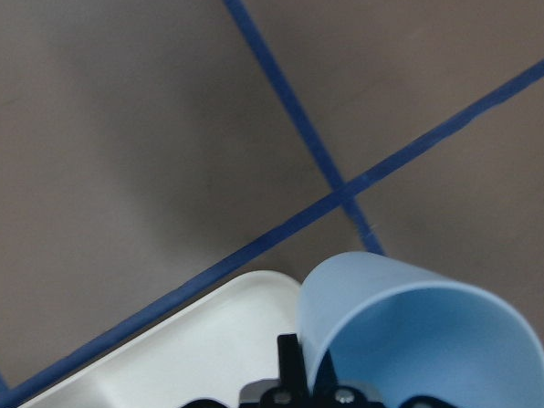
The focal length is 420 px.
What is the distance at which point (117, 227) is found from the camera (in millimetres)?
261

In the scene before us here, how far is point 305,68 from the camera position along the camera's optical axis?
10.68 inches

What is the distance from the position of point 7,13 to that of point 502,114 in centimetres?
31.9

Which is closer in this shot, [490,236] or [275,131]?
[275,131]

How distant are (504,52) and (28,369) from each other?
369 millimetres

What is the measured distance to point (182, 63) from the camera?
0.26 metres

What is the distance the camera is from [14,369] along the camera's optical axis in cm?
25.6

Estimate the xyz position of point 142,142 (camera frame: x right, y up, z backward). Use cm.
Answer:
(-8.0, 3.8, -26.1)

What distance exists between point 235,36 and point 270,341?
0.639ft

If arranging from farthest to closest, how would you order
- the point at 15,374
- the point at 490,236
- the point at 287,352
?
1. the point at 490,236
2. the point at 15,374
3. the point at 287,352

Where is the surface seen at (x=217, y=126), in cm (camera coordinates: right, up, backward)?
(-3.4, 4.9, -26.6)

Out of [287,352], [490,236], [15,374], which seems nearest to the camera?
[287,352]

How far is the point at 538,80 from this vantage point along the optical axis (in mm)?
290

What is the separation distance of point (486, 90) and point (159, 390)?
291 mm

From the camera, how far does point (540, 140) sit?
0.29m

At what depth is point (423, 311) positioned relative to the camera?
7.25 inches

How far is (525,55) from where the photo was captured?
288 mm

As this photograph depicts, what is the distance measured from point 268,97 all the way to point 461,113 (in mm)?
130

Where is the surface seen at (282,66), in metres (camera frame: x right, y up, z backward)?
(0.007, 0.087, -0.269)

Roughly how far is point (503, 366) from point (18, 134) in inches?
10.71

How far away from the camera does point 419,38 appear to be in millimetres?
279

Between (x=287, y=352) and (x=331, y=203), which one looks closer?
(x=287, y=352)
